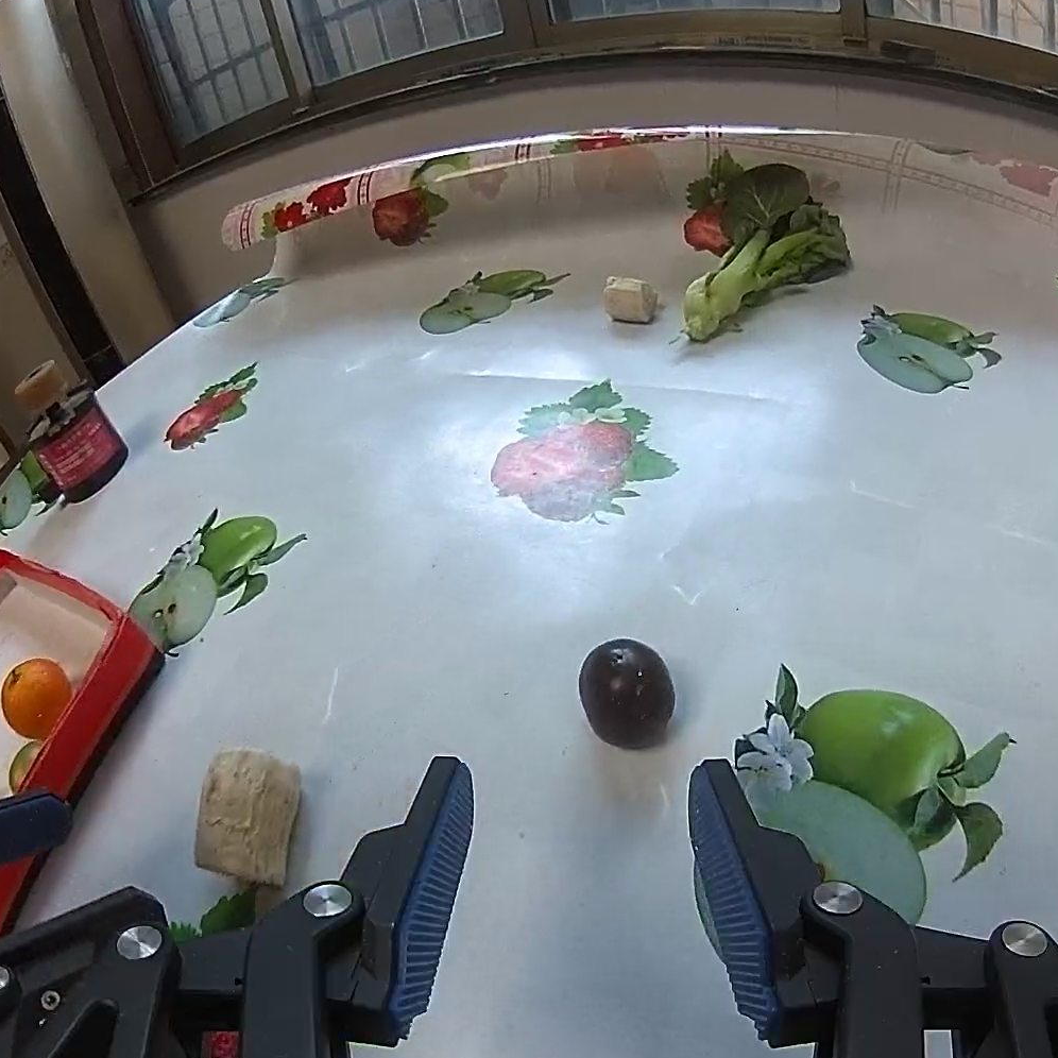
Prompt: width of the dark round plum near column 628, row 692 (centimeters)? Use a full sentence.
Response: The true width of the dark round plum near column 628, row 692 is 2.4 cm.

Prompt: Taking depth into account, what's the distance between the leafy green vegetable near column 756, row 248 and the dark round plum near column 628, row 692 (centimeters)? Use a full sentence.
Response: The distance from the leafy green vegetable near column 756, row 248 to the dark round plum near column 628, row 692 is 28.4 cm.

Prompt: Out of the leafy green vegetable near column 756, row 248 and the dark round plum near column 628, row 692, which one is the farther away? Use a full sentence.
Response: Measured from the camera, the farther of the leafy green vegetable near column 756, row 248 and the dark round plum near column 628, row 692 is the leafy green vegetable.

